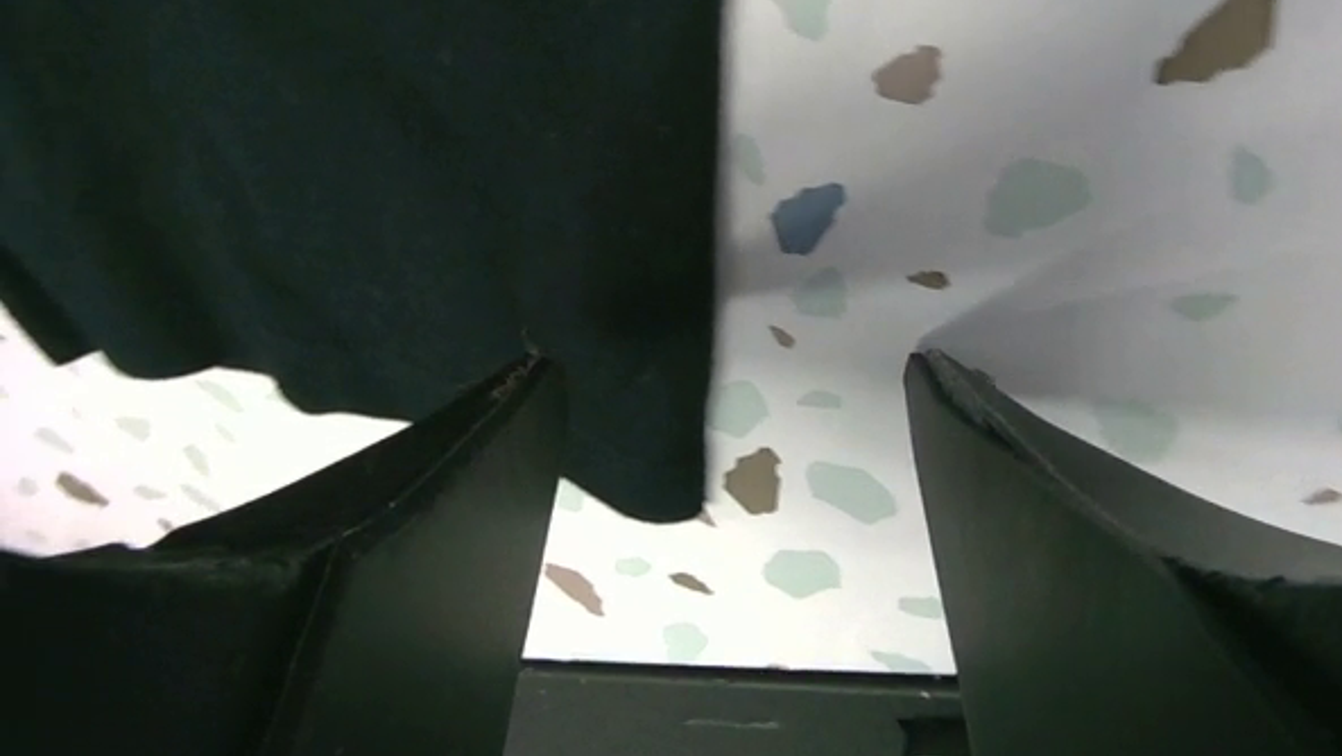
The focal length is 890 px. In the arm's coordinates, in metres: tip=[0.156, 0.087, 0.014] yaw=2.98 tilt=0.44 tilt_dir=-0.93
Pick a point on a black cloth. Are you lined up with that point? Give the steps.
Black cloth: at (358, 23)
Where the gripper would land: (753, 333)
Error right in the image ~ -0.065 m
Error up in the image ~ 0.050 m
Image right, in the arm's axes = (cos(yaw), sin(yaw)) = (cos(2.98), sin(2.98)) = (-0.987, 0.161)
Image up, in the arm's axes = (-sin(yaw), cos(yaw)) = (-0.161, -0.987)
Move = error right * image right + error up * image up = -0.065 * (-0.987, 0.161) + 0.050 * (-0.161, -0.987) = (0.056, -0.060) m
New position = tip + move = (0.156, 0.087) + (0.056, -0.060) = (0.212, 0.027) m
Length of the move = sqrt(0.056**2 + (-0.060)**2) = 0.082 m
Lined up (within 0.02 m)? 0.082 >= 0.02, so no
